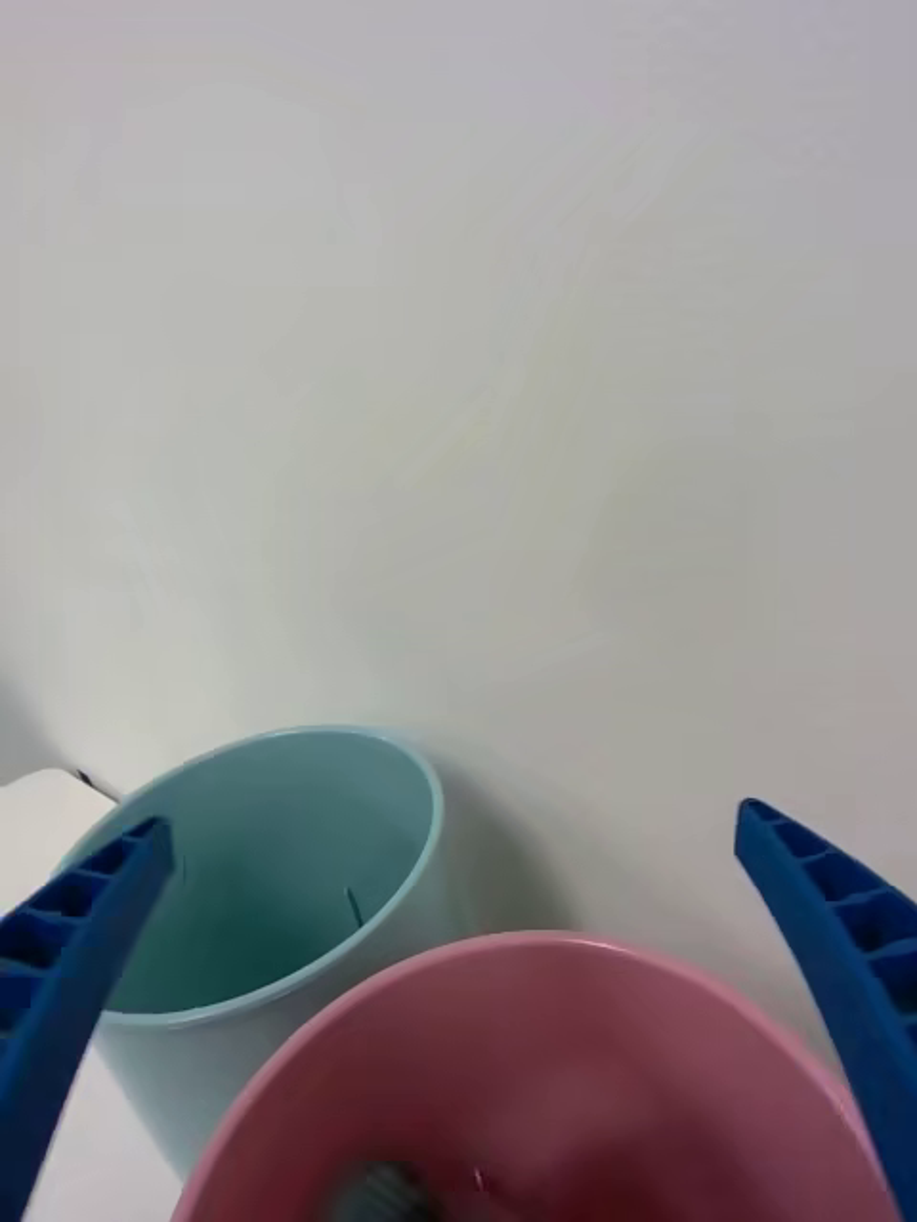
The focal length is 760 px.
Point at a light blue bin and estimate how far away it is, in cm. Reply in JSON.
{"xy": [287, 879], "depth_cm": 39.7}
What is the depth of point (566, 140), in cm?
20.6
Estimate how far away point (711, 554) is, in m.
0.23
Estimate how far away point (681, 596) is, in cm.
24.5
